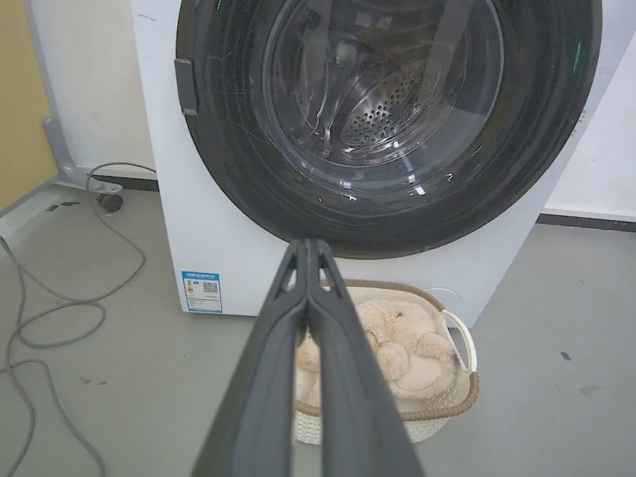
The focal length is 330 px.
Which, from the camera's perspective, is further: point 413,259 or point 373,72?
point 413,259

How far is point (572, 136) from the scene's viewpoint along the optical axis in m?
0.451

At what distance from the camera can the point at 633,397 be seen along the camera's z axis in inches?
24.93

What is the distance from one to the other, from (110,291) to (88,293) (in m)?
0.045

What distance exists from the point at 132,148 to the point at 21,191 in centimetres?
31.7

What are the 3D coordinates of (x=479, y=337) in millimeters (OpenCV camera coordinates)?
(363, 223, 730)

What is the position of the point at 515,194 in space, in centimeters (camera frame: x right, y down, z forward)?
(28.2, -6.3, 46.0)

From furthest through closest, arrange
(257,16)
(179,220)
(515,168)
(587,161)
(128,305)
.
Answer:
(587,161), (128,305), (179,220), (515,168), (257,16)

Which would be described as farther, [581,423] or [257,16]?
[581,423]

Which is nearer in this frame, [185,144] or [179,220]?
[185,144]

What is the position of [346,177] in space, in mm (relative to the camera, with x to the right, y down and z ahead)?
(45, -99, 524)

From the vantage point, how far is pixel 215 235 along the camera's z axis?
1.798 feet

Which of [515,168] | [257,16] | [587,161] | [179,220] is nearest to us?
[257,16]

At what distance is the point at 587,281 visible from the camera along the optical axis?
92.6cm

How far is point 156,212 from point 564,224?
4.634ft

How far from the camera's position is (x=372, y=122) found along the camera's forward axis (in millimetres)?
489

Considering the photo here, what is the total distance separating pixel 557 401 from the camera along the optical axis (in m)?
0.616

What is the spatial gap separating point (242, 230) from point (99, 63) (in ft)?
2.474

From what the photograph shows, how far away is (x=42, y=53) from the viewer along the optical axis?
839 millimetres

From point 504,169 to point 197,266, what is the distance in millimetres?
520

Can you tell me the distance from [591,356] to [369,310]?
56.8 centimetres

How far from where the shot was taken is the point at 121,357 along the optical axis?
607 millimetres

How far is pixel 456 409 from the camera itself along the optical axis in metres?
0.427
